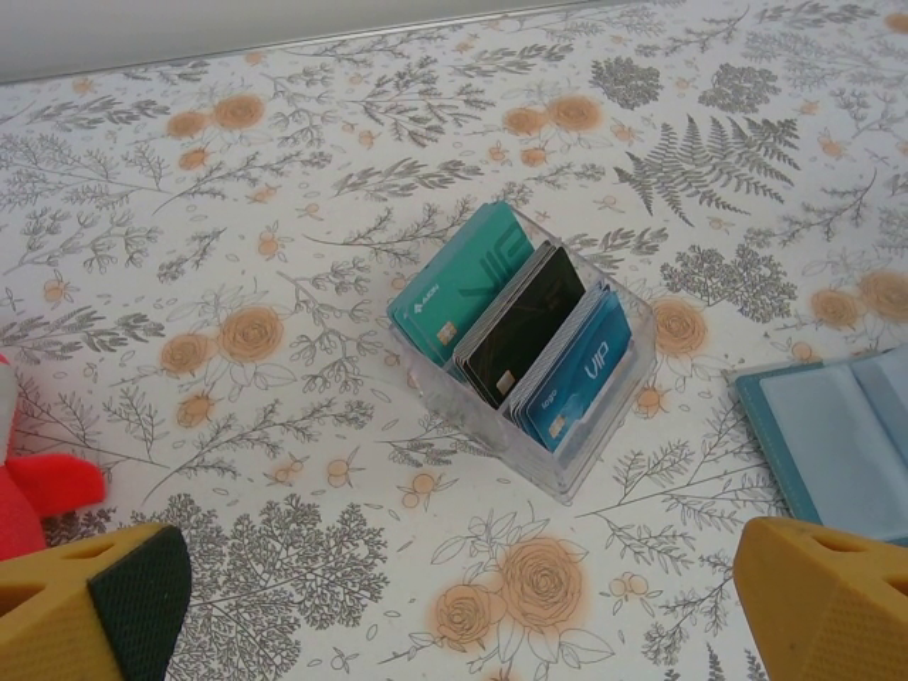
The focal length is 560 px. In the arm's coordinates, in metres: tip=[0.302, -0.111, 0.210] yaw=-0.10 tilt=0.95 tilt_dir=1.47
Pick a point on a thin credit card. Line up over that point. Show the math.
Thin credit card: pixel (578, 375)
Going straight down, the gripper lands at: (461, 615)
Gap right in the image ~ 0.061 m
Gap up in the image ~ 0.109 m
Image right, in the arm's axes = (cos(yaw), sin(yaw)) = (cos(-0.10), sin(-0.10)) = (0.995, -0.100)
Image up, in the arm's axes = (-sin(yaw), cos(yaw)) = (0.100, 0.995)
Move = gap right * image right + gap up * image up = 0.061 * (0.995, -0.100) + 0.109 * (0.100, 0.995) = (0.072, 0.102) m
Goal = tip + move = (0.302, -0.111) + (0.072, 0.102) = (0.374, -0.009) m
Distance to move = sqrt(0.072**2 + 0.102**2) = 0.125 m
Lined up before moving (within 0.02 m)? 0.125 >= 0.02, so no
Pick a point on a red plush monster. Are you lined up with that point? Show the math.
Red plush monster: pixel (43, 485)
Going straight down, the gripper lands at: (461, 615)
Gap right in the image ~ -0.211 m
Gap up in the image ~ 0.058 m
Image right, in the arm's axes = (cos(yaw), sin(yaw)) = (cos(-0.10), sin(-0.10)) = (0.995, -0.100)
Image up, in the arm's axes = (-sin(yaw), cos(yaw)) = (0.100, 0.995)
Move = gap right * image right + gap up * image up = -0.211 * (0.995, -0.100) + 0.058 * (0.100, 0.995) = (-0.204, 0.079) m
Goal = tip + move = (0.302, -0.111) + (-0.204, 0.079) = (0.098, -0.032) m
Distance to move = sqrt((-0.204)**2 + 0.079**2) = 0.219 m
Lined up (within 0.02 m)? 0.219 >= 0.02, so no
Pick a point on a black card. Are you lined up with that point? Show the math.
Black card: pixel (546, 298)
Going straight down, the gripper lands at: (461, 615)
Gap right in the image ~ 0.047 m
Gap up in the image ~ 0.147 m
Image right, in the arm's axes = (cos(yaw), sin(yaw)) = (cos(-0.10), sin(-0.10)) = (0.995, -0.100)
Image up, in the arm's axes = (-sin(yaw), cos(yaw)) = (0.100, 0.995)
Move = gap right * image right + gap up * image up = 0.047 * (0.995, -0.100) + 0.147 * (0.100, 0.995) = (0.061, 0.142) m
Goal = tip + move = (0.302, -0.111) + (0.061, 0.142) = (0.363, 0.031) m
Distance to move = sqrt(0.061**2 + 0.142**2) = 0.155 m
Lined up (within 0.02 m)? 0.155 >= 0.02, so no
